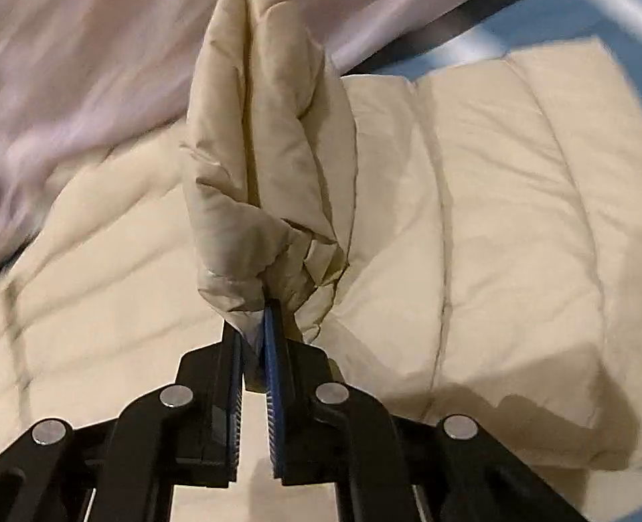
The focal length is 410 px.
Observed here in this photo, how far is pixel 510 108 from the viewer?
0.17 metres

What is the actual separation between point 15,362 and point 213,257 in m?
0.27

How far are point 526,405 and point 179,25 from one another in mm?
251

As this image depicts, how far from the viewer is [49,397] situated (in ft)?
0.76

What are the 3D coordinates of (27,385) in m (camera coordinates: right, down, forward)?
(-0.212, 0.102, 0.241)

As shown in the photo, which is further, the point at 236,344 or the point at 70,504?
the point at 236,344

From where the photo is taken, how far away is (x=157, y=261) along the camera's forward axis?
9.12 inches

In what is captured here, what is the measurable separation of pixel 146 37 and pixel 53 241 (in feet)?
0.56

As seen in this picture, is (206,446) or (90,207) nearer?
(206,446)

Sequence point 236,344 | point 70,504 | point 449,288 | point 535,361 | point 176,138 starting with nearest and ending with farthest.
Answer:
point 70,504 → point 236,344 → point 535,361 → point 449,288 → point 176,138

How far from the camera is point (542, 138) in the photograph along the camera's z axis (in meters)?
0.16

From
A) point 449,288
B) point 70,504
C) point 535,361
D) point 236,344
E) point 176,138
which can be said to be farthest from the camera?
point 176,138

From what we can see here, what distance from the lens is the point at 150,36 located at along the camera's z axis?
0.20 metres

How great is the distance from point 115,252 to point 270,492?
0.18 metres

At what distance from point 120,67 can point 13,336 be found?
0.23m

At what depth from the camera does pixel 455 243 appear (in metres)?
0.16

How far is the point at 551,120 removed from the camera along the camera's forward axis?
0.543 feet

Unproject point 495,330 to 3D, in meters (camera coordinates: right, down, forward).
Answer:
(0.064, 0.026, 0.139)

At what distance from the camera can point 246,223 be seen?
109 mm

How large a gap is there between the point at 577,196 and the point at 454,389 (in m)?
0.09

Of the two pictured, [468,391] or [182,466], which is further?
[468,391]

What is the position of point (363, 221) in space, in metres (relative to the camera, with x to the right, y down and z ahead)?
(0.018, -0.016, 0.167)

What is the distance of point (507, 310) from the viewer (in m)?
0.14
